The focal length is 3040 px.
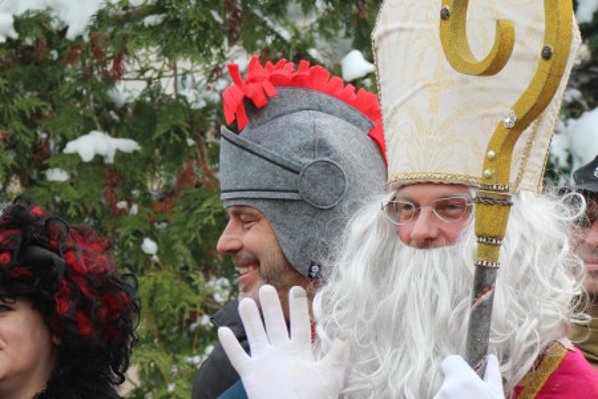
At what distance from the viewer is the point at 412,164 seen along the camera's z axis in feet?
23.5

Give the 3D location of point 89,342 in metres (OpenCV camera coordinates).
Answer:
(-0.57, 0.39, 8.34)

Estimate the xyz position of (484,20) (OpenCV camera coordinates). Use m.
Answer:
(0.43, -0.41, 7.07)

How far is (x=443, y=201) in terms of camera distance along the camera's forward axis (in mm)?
7131

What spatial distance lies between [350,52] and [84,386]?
5561 mm

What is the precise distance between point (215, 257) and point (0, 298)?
21.6ft

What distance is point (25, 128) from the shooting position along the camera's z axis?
1448 cm

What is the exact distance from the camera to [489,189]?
674 centimetres

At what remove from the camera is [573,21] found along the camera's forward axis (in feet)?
22.4

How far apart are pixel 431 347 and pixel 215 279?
7974 mm

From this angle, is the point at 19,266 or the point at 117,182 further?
the point at 117,182

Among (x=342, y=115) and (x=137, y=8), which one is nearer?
(x=342, y=115)

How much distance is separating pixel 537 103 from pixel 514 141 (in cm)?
14

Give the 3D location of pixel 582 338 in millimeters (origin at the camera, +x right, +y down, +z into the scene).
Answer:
(874, 428, 9374)

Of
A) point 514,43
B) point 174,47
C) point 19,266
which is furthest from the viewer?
point 174,47

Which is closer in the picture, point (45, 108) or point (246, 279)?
point (246, 279)

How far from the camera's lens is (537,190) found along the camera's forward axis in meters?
7.35

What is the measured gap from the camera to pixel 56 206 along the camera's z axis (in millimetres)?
14308

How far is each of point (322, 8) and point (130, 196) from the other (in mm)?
1335

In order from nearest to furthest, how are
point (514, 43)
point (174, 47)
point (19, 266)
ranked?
point (514, 43)
point (19, 266)
point (174, 47)

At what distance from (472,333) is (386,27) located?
50.2 inches

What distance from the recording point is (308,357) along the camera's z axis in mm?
6895

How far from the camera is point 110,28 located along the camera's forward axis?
1434 centimetres
